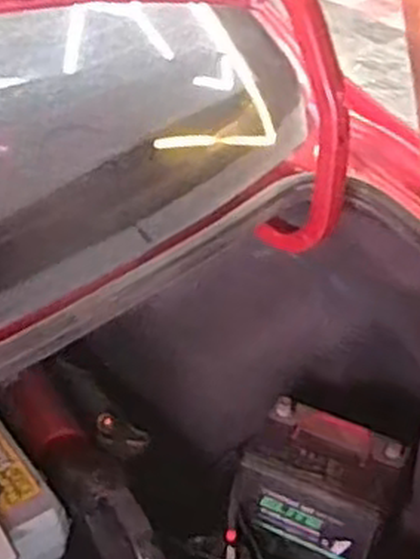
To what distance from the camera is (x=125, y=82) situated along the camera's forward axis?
84.5 cm

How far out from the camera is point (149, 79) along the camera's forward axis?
86.2cm

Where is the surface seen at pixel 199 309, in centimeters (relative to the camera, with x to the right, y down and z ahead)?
(-1.7, 4.7, 131.1)

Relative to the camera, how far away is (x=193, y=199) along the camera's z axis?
2.650 feet

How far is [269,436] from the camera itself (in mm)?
1167

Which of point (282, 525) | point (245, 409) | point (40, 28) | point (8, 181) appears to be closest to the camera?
point (8, 181)

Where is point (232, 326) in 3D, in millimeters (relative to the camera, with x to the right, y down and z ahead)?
(32, 73, 1291)

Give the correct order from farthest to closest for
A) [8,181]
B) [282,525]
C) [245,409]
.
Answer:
[245,409] → [282,525] → [8,181]

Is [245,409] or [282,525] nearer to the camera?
[282,525]

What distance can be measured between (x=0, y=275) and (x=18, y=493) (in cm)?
56.5

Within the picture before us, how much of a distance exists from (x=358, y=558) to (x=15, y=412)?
0.559 meters

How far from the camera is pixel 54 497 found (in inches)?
45.67

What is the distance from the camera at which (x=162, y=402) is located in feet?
4.344

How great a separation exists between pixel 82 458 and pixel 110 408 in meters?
0.171

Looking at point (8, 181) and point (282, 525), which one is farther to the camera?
point (282, 525)

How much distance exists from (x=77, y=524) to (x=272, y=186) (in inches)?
24.47

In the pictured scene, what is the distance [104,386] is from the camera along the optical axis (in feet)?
4.469

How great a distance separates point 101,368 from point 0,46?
0.667m

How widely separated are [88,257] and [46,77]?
18.9cm

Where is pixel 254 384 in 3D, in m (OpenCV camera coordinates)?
(0.065, 0.158, 1.268)

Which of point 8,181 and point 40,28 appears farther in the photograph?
point 40,28

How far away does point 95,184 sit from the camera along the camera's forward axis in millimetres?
774

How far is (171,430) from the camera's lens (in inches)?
51.83
